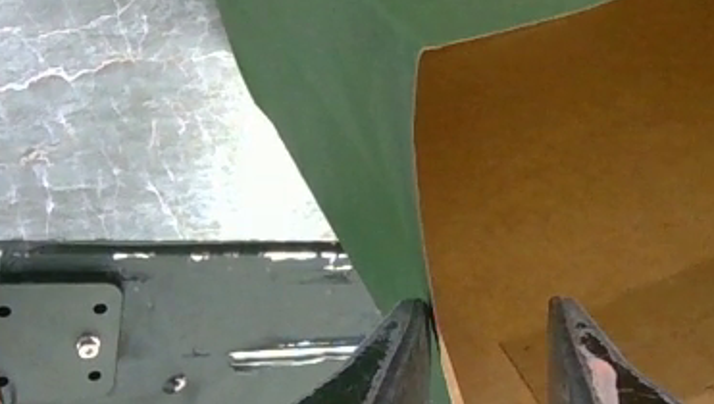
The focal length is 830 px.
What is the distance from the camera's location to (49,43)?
36.4 centimetres

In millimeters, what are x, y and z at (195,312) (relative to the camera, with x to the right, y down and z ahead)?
(-80, 57, 446)

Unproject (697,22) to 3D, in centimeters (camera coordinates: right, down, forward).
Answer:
(13.9, -7.4, 32.2)

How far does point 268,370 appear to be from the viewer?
47.6cm

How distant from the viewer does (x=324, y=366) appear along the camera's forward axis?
48.9cm

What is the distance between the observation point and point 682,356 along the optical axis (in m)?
0.198

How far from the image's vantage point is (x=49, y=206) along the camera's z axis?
0.398 m

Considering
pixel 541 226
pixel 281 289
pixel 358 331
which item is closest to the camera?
pixel 541 226

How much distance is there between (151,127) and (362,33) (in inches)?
10.54

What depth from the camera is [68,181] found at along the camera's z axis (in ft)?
1.296

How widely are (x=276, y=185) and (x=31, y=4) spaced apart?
5.27 inches

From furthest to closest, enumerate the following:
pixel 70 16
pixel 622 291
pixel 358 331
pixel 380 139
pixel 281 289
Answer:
pixel 358 331
pixel 281 289
pixel 70 16
pixel 622 291
pixel 380 139

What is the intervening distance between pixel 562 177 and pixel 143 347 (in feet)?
0.868

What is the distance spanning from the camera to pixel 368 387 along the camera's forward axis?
100 millimetres

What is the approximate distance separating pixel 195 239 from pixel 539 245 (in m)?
0.230

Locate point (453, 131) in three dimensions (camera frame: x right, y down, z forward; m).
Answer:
(0.035, -0.025, 0.294)

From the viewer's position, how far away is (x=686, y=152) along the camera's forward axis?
10.19 inches

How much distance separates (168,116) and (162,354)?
131mm

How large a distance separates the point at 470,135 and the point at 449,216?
44mm

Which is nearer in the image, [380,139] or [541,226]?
[380,139]

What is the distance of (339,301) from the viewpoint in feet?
1.557

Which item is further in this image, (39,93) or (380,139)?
(39,93)

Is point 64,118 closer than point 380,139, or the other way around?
point 380,139
